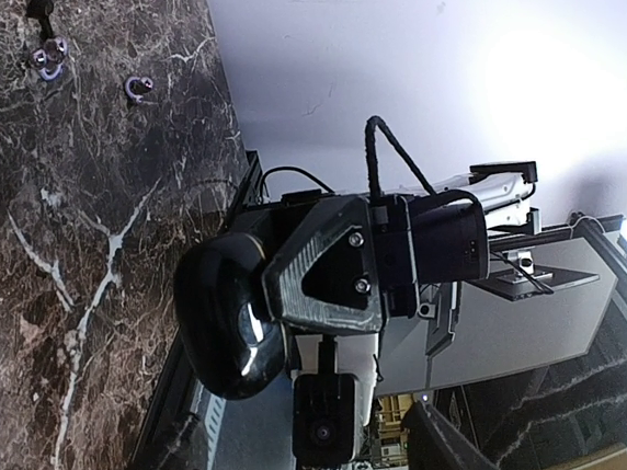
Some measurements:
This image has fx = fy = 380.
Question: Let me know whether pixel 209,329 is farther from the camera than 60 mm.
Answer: yes

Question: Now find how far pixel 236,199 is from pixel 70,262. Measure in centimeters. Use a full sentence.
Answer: The real-world distance between pixel 70,262 and pixel 236,199 is approximately 36.5 cm.

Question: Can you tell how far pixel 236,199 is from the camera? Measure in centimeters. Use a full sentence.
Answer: The distance from the camera to pixel 236,199 is 55.4 cm.

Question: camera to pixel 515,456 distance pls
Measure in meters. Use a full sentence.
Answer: Looking through the camera, pixel 515,456 is about 3.822 m away.

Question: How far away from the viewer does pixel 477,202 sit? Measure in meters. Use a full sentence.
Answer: Pixel 477,202 lies at roughly 0.240 m from the camera.

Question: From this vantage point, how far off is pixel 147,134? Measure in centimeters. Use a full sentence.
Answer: The depth of pixel 147,134 is 30.9 cm.

